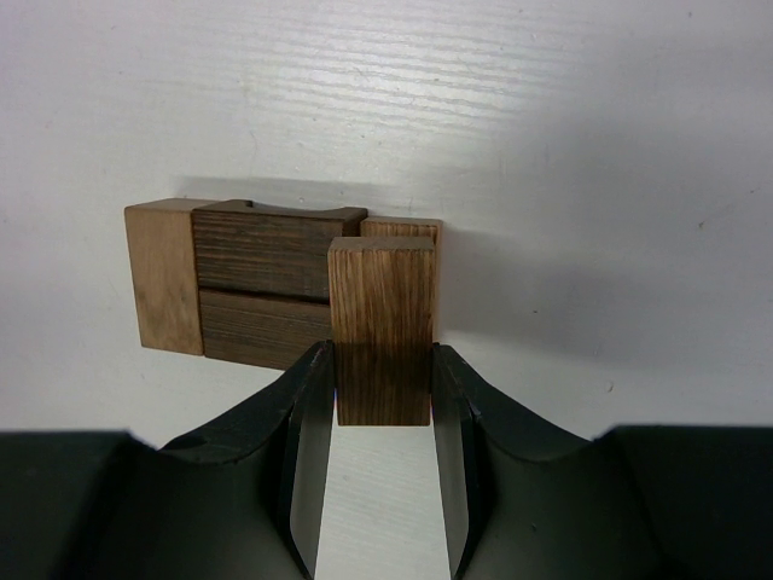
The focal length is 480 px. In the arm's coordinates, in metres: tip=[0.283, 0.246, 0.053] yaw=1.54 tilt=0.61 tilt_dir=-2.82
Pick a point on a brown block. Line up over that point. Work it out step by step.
Brown block: at (382, 317)
Spot straight below the gripper: (382, 354)
Offset right in the image: about 0.002 m
Offset up in the image: about 0.014 m
Image right, in the arm's axes = (cos(yaw), sin(yaw)) = (cos(1.54), sin(1.54)) = (0.031, 1.000)
Image up, in the arm's axes = (-sin(yaw), cos(yaw)) = (-1.000, 0.031)
Move = offset right * image right + offset up * image up = 0.002 * (0.031, 1.000) + 0.014 * (-1.000, 0.031) = (-0.014, 0.002) m
Target = tip + move = (0.283, 0.246) + (-0.014, 0.002) = (0.269, 0.248) m
Distance to move = sqrt((-0.014)^2 + 0.002^2) = 0.014 m
Already lined up (within 0.02 m)? 0.014 < 0.02, so yes
